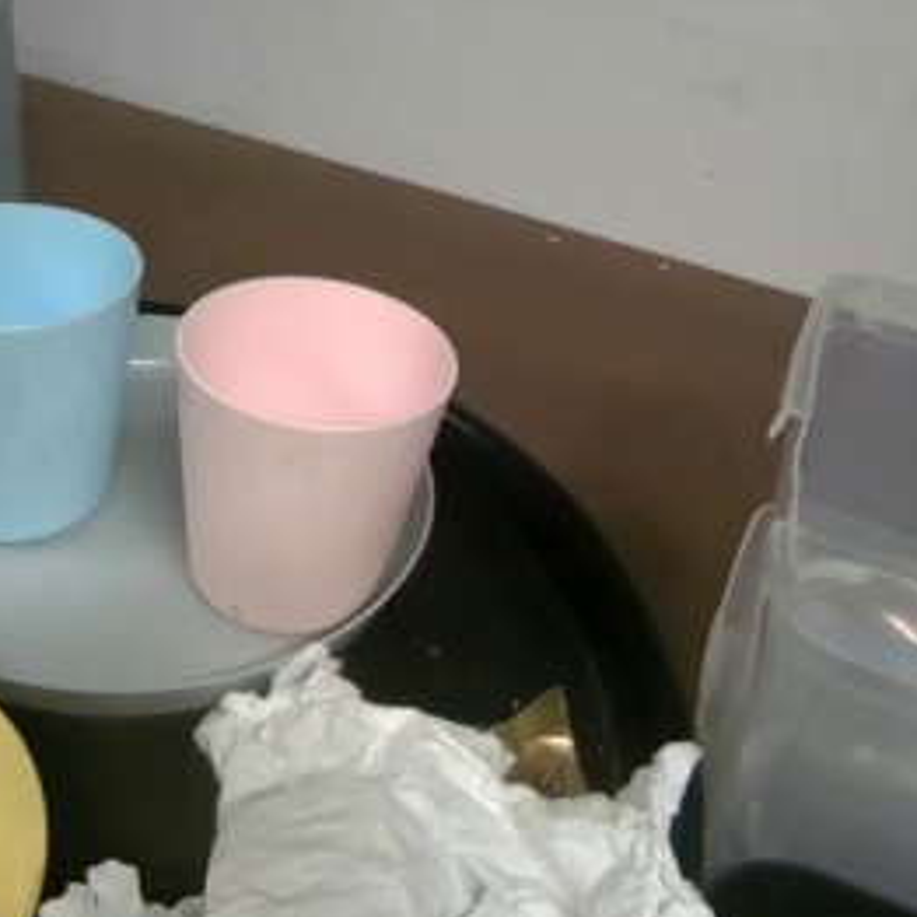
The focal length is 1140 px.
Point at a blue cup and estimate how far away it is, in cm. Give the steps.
Position in the image: (1, 278)
Opposite edges: (1, 204), (1, 540)
Size in the image = 540 − 204 = 336 px
Real size ≈ 10.3 cm
Distance from the camera = focal length × real size ÷ size in the image = 1140 × 10.3 ÷ 336 = 34.9 cm
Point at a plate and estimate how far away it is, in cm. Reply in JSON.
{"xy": [64, 614], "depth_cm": 32.9}
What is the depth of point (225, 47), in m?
0.678
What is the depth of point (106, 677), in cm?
31.1
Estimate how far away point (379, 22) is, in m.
0.637
